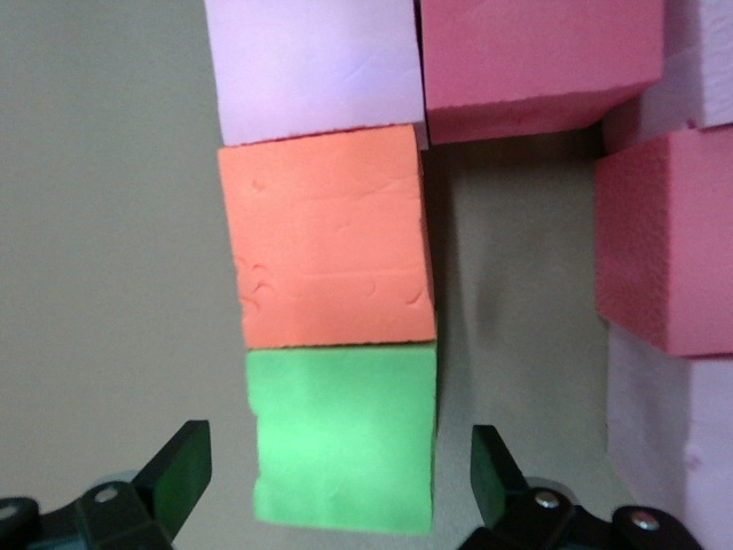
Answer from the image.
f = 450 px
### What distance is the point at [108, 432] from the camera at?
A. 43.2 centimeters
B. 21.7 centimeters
B. 21.7 centimeters

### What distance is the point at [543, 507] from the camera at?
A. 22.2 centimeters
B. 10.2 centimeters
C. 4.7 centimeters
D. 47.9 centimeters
B. 10.2 centimeters

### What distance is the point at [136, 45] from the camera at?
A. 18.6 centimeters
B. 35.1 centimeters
A. 18.6 centimeters

